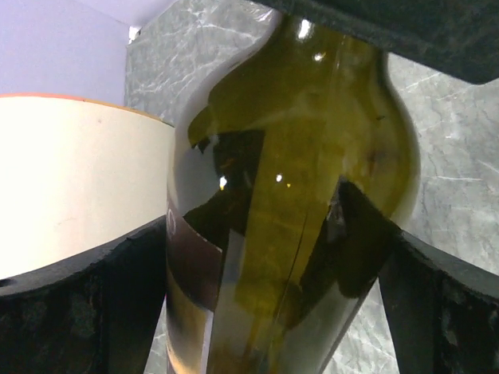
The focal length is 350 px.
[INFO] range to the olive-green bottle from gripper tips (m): 0.08
